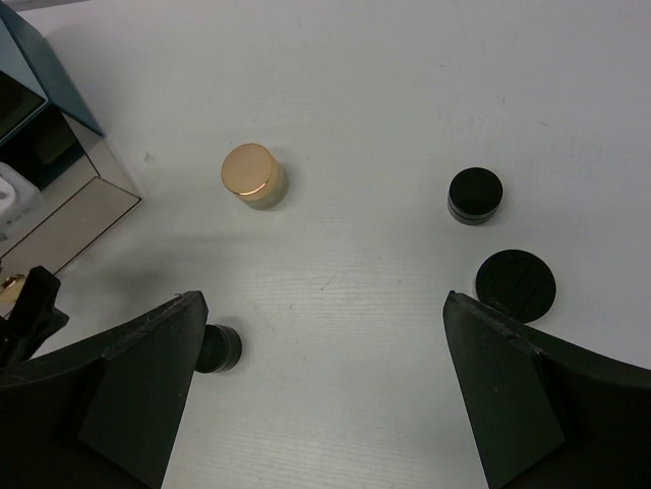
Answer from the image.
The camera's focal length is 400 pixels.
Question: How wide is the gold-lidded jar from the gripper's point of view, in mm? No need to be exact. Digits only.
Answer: 68

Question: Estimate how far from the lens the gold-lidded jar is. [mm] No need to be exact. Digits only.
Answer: 393

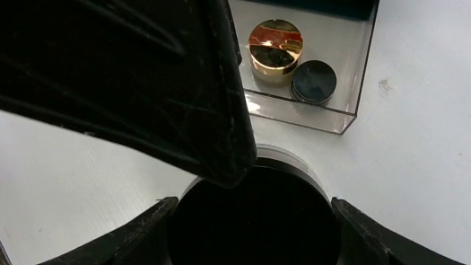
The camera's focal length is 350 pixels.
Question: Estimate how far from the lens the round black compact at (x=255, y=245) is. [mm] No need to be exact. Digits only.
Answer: 126

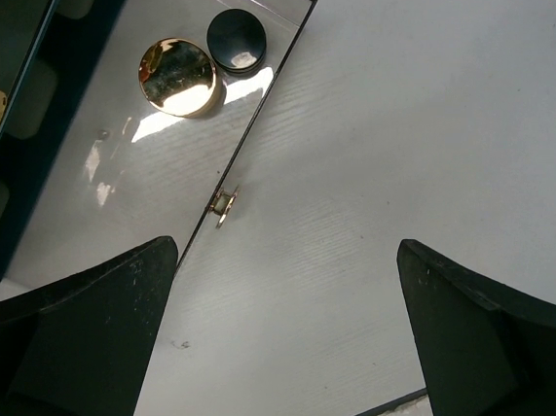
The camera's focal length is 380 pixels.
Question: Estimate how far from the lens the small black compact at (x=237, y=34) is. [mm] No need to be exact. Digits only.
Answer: 284

